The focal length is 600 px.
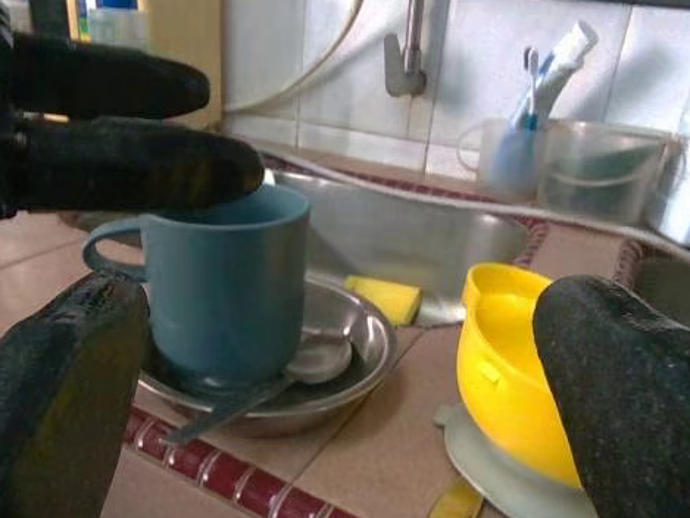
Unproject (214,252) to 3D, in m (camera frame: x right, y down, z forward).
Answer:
(-0.058, -0.003, 0.257)

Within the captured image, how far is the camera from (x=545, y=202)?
620 millimetres

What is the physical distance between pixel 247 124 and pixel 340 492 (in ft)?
2.32

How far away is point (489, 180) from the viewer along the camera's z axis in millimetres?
680

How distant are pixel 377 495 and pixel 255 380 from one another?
82 mm

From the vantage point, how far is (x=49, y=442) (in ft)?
0.19

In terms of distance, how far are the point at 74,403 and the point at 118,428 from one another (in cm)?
2.0

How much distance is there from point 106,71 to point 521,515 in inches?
9.26

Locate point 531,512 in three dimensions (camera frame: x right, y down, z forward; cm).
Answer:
(7.4, 10.1, 24.0)

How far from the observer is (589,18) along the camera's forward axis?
64.2cm

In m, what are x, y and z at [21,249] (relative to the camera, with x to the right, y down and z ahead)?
(-0.257, -0.008, 0.451)

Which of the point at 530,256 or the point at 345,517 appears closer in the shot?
the point at 345,517

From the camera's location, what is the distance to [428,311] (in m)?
0.72

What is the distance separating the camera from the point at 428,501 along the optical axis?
0.25 meters

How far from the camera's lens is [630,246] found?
571mm

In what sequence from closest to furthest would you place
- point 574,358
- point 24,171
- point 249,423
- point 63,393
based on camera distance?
point 63,393 < point 574,358 < point 24,171 < point 249,423

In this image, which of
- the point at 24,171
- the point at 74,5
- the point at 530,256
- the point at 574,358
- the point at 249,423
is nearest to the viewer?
the point at 574,358

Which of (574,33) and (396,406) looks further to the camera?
(574,33)

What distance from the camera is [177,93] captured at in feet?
0.75

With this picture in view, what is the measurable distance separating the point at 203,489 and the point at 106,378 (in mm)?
202

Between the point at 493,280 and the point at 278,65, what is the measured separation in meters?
0.61

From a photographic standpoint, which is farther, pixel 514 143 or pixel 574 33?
pixel 514 143

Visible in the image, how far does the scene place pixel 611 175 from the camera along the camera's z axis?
567 mm
